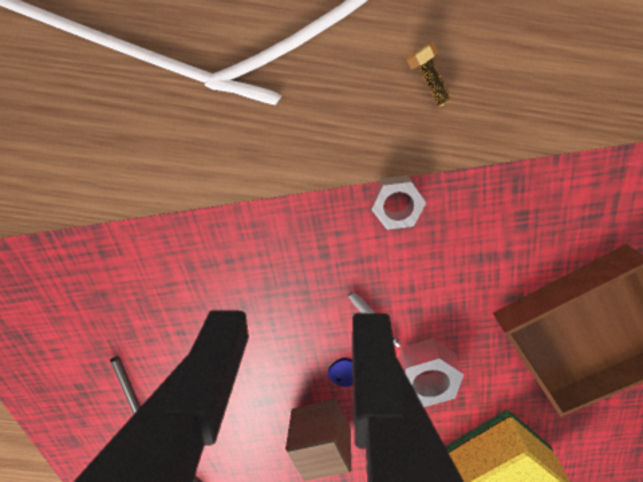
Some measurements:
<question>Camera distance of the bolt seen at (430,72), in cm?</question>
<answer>Approx. 17.6 centimeters</answer>
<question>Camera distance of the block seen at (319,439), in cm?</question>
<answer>Approx. 25.4 centimeters</answer>
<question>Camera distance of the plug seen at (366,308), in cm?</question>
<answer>Approx. 23.9 centimeters</answer>
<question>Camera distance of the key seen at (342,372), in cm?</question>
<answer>Approx. 26.7 centimeters</answer>
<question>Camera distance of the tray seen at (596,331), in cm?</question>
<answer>Approx. 24.0 centimeters</answer>
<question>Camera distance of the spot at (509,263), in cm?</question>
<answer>Approx. 22.6 centimeters</answer>
